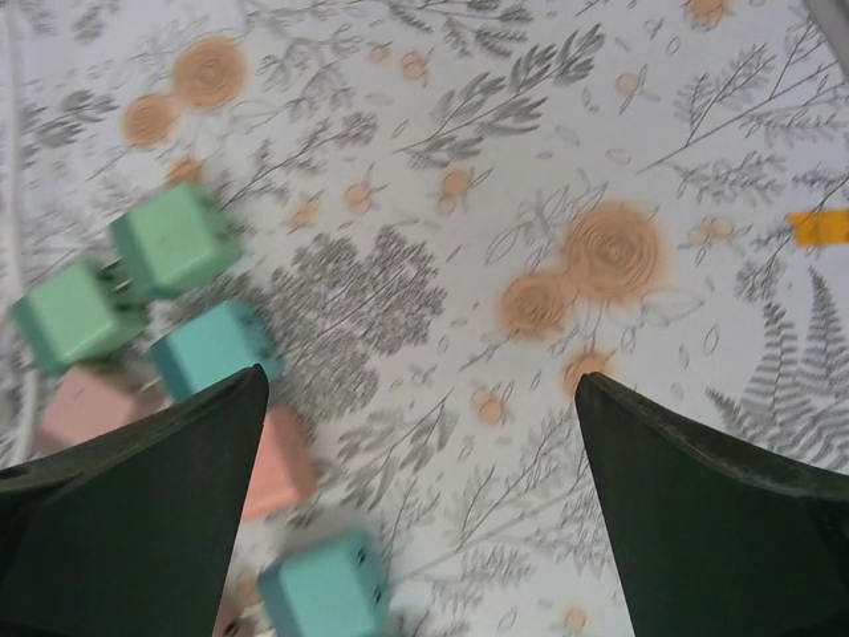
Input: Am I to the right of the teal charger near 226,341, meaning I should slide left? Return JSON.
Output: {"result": true}
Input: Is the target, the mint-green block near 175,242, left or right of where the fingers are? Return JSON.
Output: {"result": "left"}
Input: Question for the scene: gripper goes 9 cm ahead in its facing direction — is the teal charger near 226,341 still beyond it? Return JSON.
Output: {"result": false}
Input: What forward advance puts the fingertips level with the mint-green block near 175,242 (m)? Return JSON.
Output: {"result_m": 0.096}
